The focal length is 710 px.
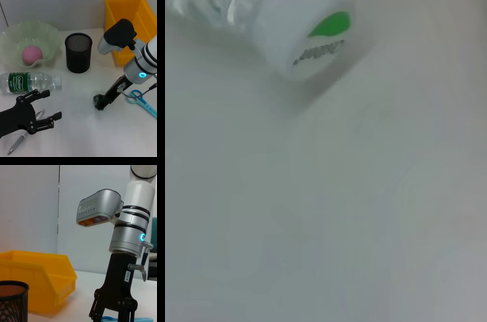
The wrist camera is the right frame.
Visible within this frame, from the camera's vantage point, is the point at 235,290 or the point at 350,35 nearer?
the point at 235,290

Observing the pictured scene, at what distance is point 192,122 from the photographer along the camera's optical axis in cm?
25.6

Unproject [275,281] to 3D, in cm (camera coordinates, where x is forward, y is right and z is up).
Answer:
(23.1, -1.6, -3.9)

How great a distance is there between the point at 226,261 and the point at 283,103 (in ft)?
0.198

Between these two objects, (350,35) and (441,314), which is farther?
(350,35)

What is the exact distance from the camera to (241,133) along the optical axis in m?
0.253

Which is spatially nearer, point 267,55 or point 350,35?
point 267,55

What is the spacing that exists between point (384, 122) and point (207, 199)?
6.7cm

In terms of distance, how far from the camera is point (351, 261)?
0.759 ft

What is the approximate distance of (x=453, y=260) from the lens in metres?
0.228

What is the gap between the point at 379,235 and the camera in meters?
0.234

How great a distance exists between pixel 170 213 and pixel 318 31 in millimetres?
81

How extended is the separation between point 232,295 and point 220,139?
0.057m

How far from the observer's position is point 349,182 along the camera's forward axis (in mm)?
242

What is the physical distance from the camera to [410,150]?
24.4cm

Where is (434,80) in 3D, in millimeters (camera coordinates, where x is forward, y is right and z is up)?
(252, 38, 28)

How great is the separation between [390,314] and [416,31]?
102 millimetres

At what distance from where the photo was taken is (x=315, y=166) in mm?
245

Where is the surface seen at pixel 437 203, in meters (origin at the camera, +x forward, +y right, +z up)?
(0.236, 0.036, -0.014)

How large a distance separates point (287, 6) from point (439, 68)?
6.4 centimetres

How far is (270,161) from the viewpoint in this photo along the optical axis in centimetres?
24.8
